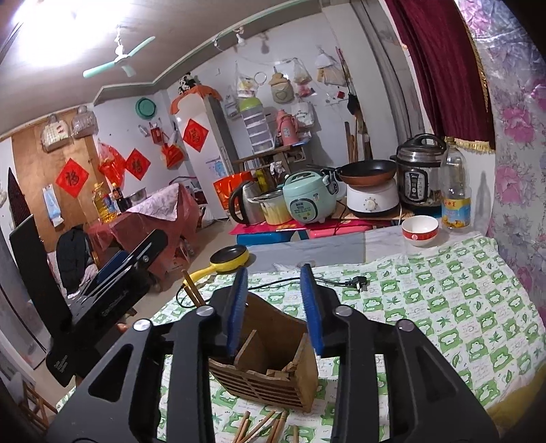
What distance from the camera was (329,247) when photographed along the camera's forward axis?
2.286ft

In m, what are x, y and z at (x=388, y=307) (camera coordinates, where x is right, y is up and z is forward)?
(0.234, -0.183, 0.353)

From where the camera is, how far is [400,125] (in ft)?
5.431

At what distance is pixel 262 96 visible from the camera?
215.6 cm

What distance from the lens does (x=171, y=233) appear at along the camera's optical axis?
1.727m

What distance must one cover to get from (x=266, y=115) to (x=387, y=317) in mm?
2363

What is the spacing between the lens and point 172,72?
2053mm

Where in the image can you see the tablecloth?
(443, 306)

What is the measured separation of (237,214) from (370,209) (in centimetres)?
69.2

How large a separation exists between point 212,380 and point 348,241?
23.09 inches

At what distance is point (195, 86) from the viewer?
2.040m

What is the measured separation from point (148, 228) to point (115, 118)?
179.8 cm

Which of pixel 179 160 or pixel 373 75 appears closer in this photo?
pixel 373 75

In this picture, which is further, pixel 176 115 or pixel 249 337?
pixel 176 115

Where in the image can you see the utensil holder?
(269, 367)

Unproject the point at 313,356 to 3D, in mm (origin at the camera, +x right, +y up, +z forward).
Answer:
(52, -178, 225)

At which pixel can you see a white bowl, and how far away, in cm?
[419,230], 49.8 cm

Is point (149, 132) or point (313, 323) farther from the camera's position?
point (149, 132)

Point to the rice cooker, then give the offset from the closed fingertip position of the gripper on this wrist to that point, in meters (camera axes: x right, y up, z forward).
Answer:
[305,197], offset (0.124, 0.117, 0.693)

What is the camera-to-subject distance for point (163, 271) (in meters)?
1.610

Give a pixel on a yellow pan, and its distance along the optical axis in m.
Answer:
[230, 257], 0.754 m

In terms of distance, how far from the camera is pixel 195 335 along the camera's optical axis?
0.068 metres
